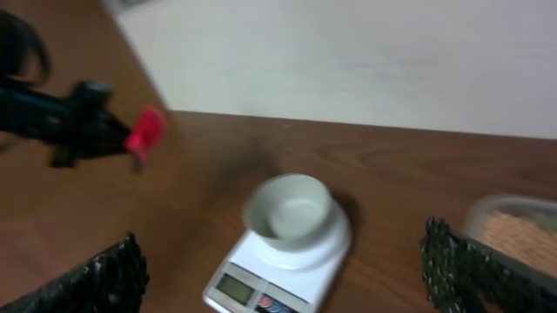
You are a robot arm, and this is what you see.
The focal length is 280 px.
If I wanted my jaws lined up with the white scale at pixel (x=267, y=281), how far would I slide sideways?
Left by 0.5 in.
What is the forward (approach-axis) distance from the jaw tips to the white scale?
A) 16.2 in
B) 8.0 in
B)
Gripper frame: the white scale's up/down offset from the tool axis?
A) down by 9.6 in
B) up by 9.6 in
A)
